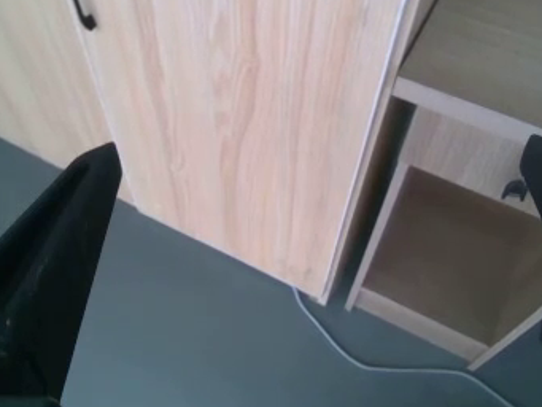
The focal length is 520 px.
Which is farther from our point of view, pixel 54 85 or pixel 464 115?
pixel 54 85

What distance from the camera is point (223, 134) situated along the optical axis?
762 millimetres

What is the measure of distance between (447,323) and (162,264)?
0.62 metres

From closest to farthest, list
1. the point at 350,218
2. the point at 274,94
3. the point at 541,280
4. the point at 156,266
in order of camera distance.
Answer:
the point at 274,94 → the point at 350,218 → the point at 541,280 → the point at 156,266

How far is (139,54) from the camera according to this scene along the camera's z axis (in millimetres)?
709

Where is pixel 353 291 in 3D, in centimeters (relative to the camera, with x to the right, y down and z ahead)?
(16.6, 17.8, 104.4)

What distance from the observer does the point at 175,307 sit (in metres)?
1.15

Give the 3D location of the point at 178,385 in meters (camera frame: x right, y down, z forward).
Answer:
(-0.184, 0.367, 1.056)

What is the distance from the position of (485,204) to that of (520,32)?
0.62 metres

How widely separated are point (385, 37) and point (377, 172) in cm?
27.4

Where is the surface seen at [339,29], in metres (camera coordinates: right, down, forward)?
(0.071, -0.178, 0.524)

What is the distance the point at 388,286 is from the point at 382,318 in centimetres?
11.7

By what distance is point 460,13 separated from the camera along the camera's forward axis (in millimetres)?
595

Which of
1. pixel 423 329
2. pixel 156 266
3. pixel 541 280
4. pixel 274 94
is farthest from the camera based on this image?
pixel 156 266

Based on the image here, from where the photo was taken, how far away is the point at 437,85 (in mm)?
532

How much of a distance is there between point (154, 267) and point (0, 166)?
0.54 m

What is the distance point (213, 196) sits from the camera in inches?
36.69

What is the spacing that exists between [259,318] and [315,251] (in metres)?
0.29

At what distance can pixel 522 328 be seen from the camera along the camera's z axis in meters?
0.88

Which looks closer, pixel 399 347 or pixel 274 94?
pixel 274 94

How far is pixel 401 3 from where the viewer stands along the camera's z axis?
1.551ft

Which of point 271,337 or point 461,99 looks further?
point 271,337

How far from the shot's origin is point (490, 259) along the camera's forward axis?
1.07m
